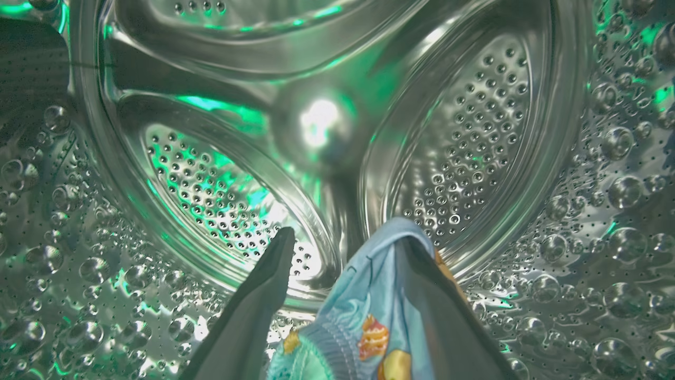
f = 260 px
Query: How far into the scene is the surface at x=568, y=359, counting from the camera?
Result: About 19.5 centimetres
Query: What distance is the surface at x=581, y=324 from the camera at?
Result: About 19.5 centimetres
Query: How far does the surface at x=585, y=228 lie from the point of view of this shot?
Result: About 20.5 centimetres
